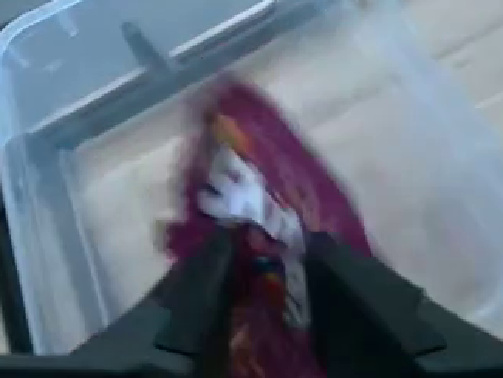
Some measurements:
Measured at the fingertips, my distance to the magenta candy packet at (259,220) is 11 millimetres.
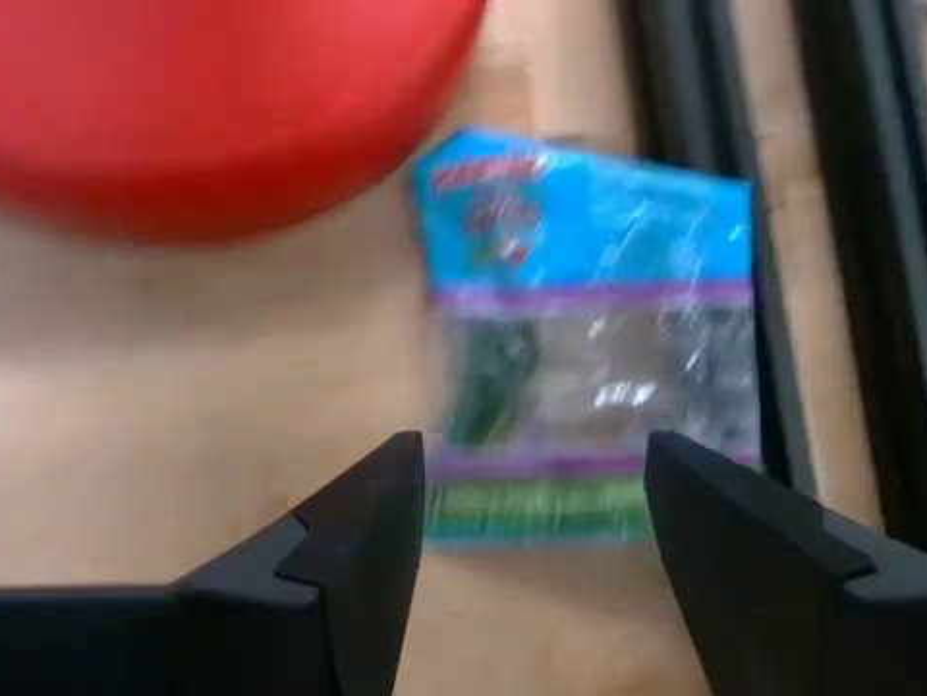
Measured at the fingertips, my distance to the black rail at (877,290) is 125 millimetres.
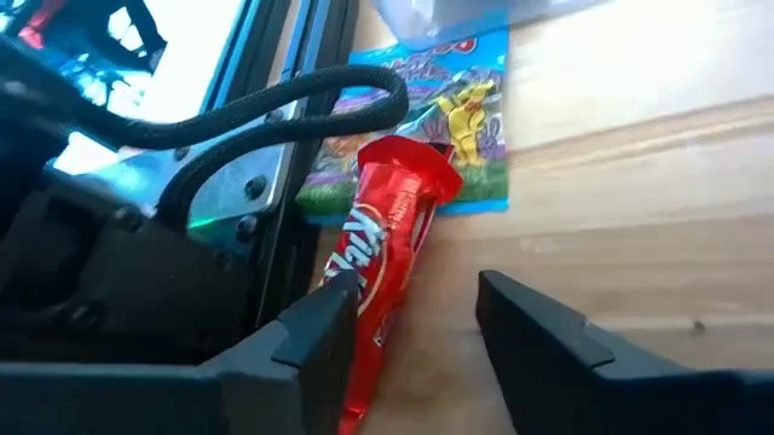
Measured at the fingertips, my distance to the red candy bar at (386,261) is 15 millimetres.
